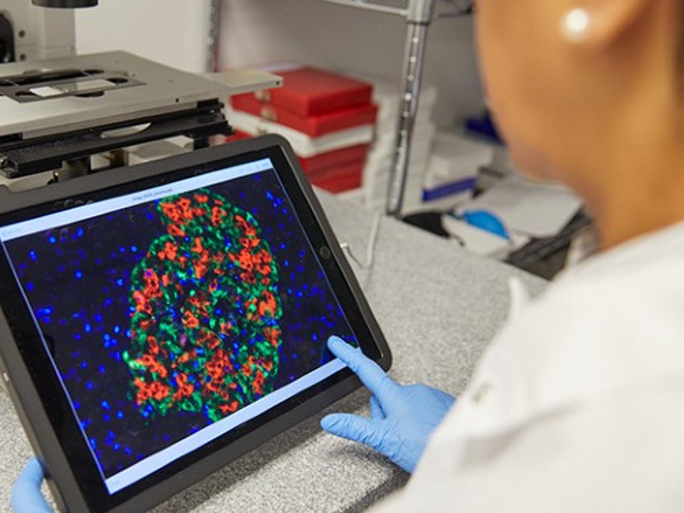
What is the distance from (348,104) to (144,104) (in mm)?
911

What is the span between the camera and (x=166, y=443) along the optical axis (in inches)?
23.6

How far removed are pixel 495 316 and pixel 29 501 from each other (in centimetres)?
61

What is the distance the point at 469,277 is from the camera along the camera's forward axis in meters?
1.08

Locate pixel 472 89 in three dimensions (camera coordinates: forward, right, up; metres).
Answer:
(2.35, 0.39, 0.50)

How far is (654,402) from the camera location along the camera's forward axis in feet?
1.13

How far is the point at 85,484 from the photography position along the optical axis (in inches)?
21.7

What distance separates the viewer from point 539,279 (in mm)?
1096

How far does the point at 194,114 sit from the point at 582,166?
1.65 feet

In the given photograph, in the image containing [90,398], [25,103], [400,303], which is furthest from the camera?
[400,303]

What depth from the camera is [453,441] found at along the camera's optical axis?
42 cm

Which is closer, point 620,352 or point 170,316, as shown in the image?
point 620,352

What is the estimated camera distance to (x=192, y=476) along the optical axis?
60cm

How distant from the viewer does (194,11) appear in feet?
5.30

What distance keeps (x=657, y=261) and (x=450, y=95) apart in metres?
1.99

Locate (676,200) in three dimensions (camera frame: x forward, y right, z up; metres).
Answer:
(0.39, 0.16, 0.03)

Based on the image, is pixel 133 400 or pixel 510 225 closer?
pixel 133 400

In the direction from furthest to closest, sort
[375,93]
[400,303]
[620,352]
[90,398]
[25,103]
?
[375,93] → [400,303] → [25,103] → [90,398] → [620,352]

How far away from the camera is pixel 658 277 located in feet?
1.17

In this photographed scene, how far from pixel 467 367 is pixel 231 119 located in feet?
3.35

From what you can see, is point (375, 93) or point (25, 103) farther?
point (375, 93)

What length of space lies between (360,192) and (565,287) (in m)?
1.38

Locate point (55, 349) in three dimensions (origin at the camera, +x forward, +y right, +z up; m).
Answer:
(0.56, -0.21, -0.07)
